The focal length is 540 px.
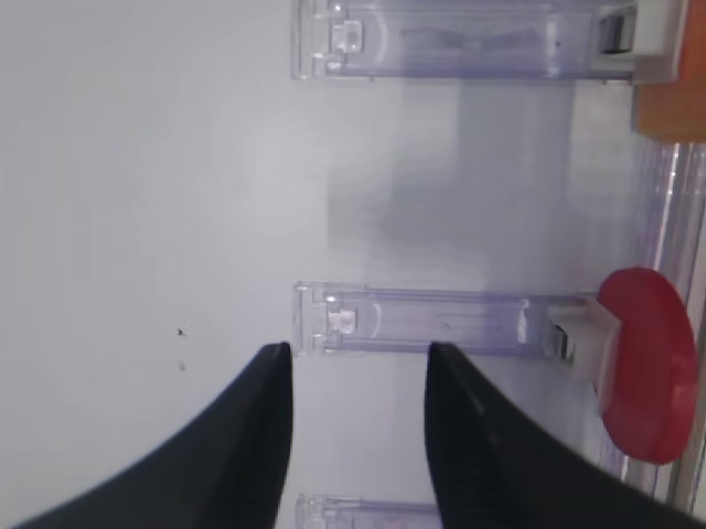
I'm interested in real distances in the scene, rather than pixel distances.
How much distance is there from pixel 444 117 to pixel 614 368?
134mm

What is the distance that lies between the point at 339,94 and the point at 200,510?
0.223 m

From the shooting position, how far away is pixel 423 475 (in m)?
0.301

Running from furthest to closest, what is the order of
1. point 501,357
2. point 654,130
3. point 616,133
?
1. point 501,357
2. point 616,133
3. point 654,130

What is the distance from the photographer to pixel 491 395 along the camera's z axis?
9.3cm

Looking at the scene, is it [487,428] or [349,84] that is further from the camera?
[349,84]

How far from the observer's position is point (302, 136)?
0.265m

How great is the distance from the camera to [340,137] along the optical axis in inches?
10.40

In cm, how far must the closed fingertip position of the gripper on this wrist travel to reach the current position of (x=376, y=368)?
17.3

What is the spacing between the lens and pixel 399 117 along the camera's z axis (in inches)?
10.26

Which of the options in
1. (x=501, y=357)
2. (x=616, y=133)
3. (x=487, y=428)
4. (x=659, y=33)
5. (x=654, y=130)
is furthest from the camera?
(x=501, y=357)

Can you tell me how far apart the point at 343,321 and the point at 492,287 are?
7.9cm

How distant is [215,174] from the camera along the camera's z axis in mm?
272

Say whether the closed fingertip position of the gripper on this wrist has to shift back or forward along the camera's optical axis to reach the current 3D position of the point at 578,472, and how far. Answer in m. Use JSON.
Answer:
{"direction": "back", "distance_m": 0.051}

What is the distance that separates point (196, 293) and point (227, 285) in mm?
17

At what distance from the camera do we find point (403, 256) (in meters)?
0.275

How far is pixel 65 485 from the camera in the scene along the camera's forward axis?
0.314m

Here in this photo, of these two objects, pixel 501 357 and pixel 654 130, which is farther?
pixel 501 357

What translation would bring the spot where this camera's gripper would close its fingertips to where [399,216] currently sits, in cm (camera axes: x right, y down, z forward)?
(2.2, -4.0, 14.9)

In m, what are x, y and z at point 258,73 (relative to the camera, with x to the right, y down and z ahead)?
(-0.046, -0.080, 0.260)

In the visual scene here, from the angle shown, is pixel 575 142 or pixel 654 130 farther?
pixel 575 142

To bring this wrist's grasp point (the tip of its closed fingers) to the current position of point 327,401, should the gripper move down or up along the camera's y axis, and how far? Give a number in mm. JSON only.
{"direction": "down", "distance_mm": 60}

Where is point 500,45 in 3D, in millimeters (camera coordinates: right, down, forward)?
(67, -89, 250)

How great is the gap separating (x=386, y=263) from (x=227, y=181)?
0.297 ft

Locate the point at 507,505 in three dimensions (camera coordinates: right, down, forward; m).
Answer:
(0.018, 0.031, 0.063)

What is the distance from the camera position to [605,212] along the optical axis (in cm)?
26.3

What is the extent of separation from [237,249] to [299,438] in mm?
111
